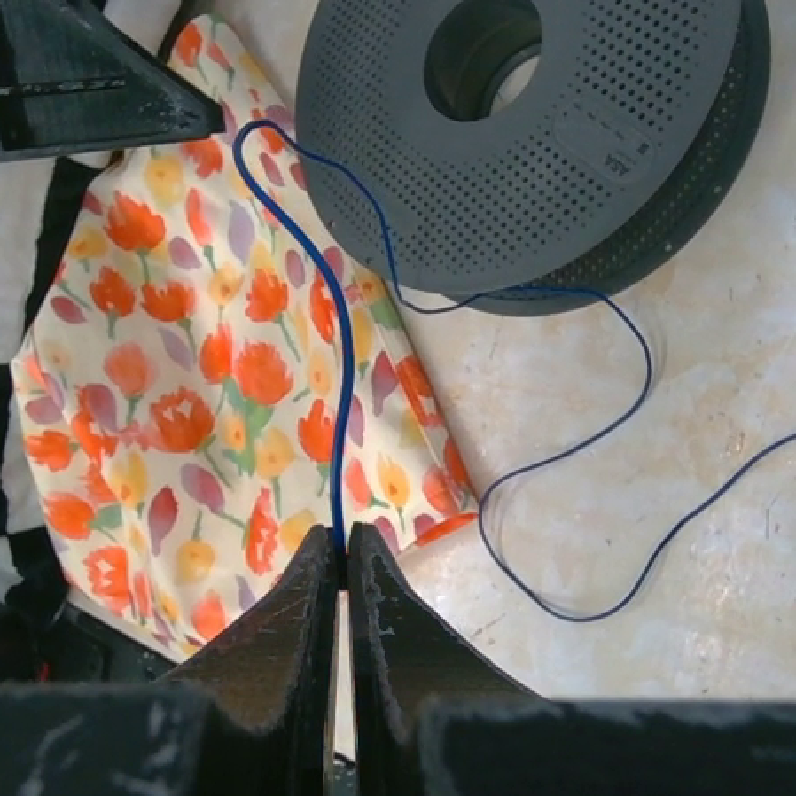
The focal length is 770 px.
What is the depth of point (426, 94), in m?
0.330
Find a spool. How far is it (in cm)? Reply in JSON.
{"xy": [541, 123], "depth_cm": 29.8}
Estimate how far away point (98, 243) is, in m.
0.493
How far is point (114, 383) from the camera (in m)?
0.453
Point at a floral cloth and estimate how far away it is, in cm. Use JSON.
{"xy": [176, 371], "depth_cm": 47.4}
